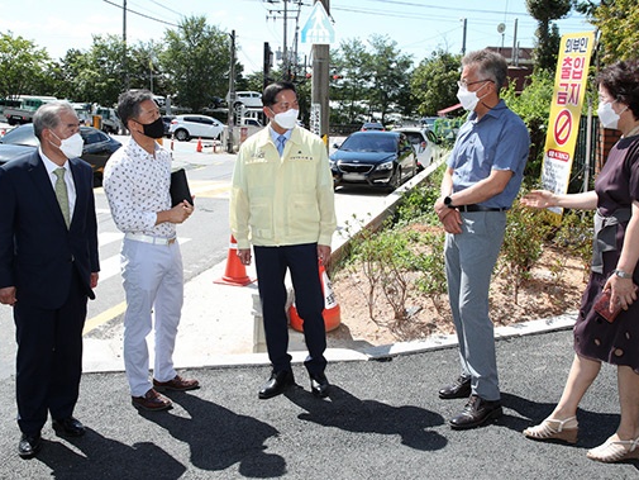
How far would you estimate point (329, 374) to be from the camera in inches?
179

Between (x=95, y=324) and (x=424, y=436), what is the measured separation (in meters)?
3.69

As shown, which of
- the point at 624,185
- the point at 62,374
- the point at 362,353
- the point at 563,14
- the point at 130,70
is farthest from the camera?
the point at 130,70

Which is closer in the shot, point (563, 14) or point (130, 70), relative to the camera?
point (563, 14)

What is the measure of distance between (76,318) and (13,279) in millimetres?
413

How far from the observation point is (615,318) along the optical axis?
127 inches

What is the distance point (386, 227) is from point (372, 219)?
21cm

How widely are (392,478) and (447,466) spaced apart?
303 mm

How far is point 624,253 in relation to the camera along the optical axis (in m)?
3.10

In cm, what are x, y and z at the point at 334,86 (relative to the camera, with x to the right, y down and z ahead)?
(145, -1447, 6158)

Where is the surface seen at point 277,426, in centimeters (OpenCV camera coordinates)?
(-24, 109, 381)

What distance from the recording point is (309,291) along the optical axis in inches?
169

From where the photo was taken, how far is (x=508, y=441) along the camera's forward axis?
353 cm

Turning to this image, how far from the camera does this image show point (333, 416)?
3919 millimetres

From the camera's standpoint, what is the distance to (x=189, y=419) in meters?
3.92

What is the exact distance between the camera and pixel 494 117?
3683 mm

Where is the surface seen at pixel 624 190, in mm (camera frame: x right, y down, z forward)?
(1491, -241, 3144)

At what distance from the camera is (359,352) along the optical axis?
483cm

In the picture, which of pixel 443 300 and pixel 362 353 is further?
pixel 443 300

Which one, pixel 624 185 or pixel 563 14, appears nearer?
pixel 624 185

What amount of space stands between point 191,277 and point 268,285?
12.6 ft

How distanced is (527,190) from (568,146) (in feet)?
2.74

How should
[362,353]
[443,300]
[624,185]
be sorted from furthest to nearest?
1. [443,300]
2. [362,353]
3. [624,185]
